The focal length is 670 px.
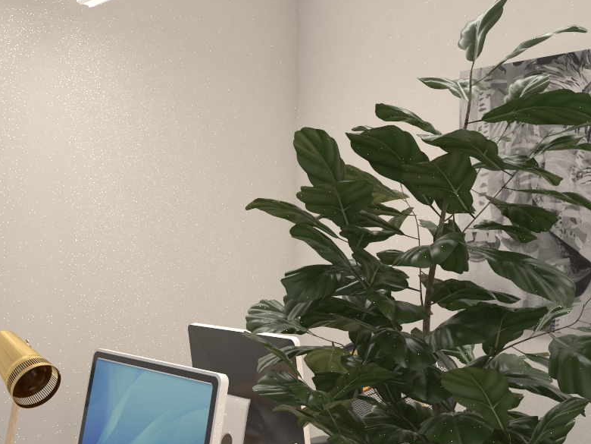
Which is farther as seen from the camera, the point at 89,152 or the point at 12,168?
the point at 89,152

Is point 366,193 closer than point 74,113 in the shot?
Yes

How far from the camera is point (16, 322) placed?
2.68 meters

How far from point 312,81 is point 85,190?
1536mm

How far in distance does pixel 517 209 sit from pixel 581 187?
2.20m

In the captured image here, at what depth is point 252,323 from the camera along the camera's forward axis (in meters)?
0.84

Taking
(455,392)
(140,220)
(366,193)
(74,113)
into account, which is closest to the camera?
(455,392)

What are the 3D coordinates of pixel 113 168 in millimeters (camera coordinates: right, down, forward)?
(-817, -238, 3020)

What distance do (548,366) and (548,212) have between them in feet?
0.57

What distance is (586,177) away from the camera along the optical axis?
2767 mm

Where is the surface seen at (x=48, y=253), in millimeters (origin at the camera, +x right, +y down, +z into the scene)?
(-1022, 129, 2784)

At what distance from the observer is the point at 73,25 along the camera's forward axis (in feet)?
9.45

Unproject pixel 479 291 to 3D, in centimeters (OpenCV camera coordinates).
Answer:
(21, 8, 75)

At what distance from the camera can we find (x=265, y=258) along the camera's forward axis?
3731 millimetres

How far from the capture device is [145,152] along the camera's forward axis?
3.14m

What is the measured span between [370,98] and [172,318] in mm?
1537

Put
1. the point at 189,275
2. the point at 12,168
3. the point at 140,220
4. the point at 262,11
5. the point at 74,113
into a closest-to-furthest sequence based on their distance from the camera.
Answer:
the point at 12,168, the point at 74,113, the point at 140,220, the point at 189,275, the point at 262,11

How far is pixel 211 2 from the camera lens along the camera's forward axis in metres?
3.45

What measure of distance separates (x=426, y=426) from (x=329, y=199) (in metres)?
0.26

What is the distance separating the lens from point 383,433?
29.6 inches

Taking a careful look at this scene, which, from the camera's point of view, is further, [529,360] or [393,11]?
[393,11]

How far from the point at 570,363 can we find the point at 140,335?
2669 mm

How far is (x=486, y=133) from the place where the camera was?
308 centimetres
